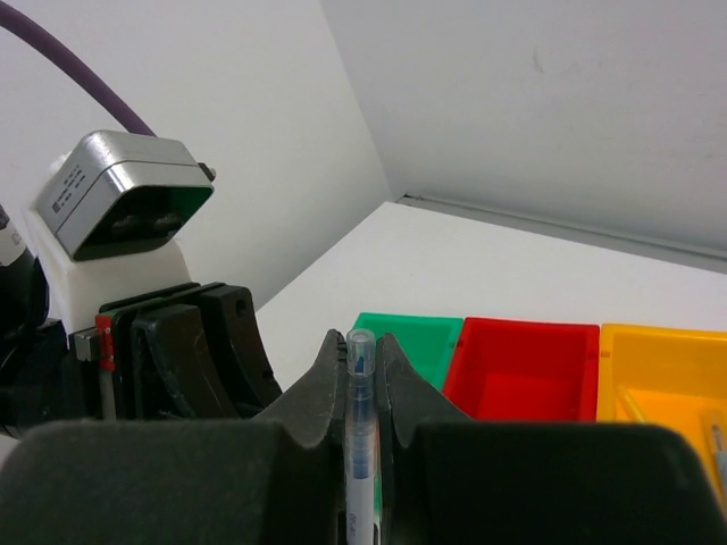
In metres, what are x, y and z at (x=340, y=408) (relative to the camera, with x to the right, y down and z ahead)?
(-0.006, 0.026, 0.086)

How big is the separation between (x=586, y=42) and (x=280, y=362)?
1.755 feet

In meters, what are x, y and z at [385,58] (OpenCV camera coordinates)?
(0.027, -0.356, 0.730)

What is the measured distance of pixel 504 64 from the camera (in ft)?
1.909

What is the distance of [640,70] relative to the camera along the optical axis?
1.553ft

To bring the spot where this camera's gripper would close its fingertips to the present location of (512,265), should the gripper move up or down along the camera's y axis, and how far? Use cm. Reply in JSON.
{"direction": "up", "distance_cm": 3.7}

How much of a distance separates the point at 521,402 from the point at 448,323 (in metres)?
0.104

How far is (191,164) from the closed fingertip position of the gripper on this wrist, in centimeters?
9.1

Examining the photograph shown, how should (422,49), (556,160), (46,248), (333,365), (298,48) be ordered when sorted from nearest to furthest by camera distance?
(333,365), (46,248), (556,160), (422,49), (298,48)

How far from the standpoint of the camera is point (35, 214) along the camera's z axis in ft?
0.468

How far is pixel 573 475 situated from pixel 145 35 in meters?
0.734

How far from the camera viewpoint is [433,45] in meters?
0.646

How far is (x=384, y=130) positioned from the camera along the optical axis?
847mm

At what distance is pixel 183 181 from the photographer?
0.501 ft

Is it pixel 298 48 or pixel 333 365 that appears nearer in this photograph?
pixel 333 365

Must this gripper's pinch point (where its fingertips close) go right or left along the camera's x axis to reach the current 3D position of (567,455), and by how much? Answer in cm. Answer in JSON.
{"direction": "right", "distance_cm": 1.7}

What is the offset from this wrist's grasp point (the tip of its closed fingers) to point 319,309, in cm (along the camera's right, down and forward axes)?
(-7.1, 2.6, 50.9)

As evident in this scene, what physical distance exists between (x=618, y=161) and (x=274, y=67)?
1.756 feet

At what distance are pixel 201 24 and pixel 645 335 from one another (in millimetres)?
682

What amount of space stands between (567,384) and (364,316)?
0.214 meters

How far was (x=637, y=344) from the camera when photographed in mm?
361

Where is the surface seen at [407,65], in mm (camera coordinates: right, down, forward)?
(60, -334, 706)

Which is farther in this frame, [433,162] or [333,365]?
[433,162]

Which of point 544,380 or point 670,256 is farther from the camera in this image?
point 670,256

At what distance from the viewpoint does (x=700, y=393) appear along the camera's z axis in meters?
0.370

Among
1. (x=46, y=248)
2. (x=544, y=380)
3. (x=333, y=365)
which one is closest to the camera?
(x=333, y=365)

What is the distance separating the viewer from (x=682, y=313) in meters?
0.441
